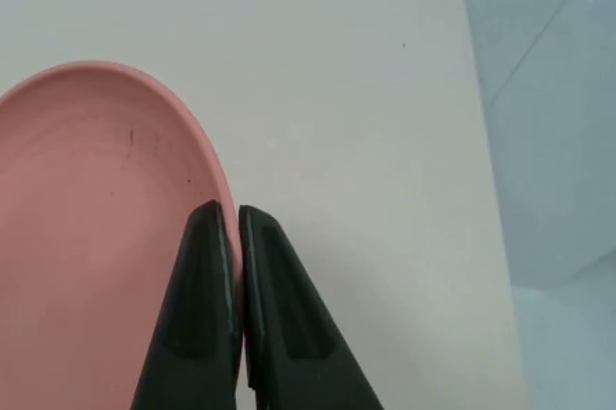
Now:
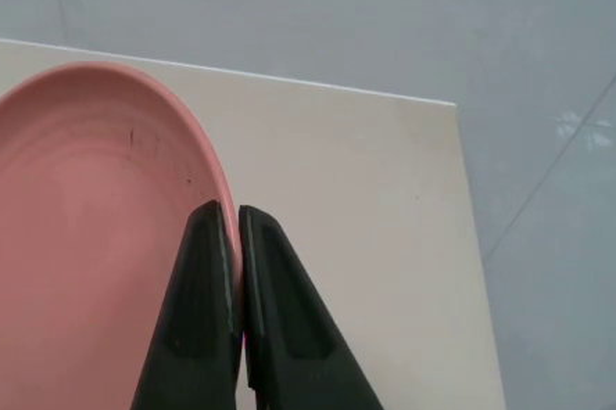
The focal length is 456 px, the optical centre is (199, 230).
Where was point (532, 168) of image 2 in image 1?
[534, 7]
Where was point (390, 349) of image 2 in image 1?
[362, 247]
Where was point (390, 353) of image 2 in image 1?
[362, 252]
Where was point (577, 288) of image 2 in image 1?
[568, 151]
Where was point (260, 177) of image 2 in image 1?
[197, 42]
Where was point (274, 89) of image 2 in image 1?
out of view
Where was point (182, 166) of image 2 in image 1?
moved
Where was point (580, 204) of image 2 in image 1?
[586, 49]
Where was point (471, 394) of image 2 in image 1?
[459, 292]
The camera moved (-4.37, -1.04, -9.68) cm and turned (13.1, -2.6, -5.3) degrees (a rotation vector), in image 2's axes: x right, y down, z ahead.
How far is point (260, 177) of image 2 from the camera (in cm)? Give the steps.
In image 1: (197, 42)
Lens distortion: small
Corrected for the turn = (197, 42) rotated by (-13.1, 2.6, 5.3) degrees = (229, 156)
Parallax in x = 229 − 260 = -31 px
Pixels from centre = 229 − 199 = 30 px
Depth = (focal length × move right − pixels from centre × move ahead) ÷ parallax = (456 × (-4.37) − 30 × (-9.68)) ÷ (-31) = (-1992.72 − (-290.4)) ÷ (-31) = -1702.32 ÷ (-31) = 54.9 cm
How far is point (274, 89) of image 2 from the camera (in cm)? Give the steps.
In image 1: out of view, so can't triangulate
Depth ≈ 66.6 cm
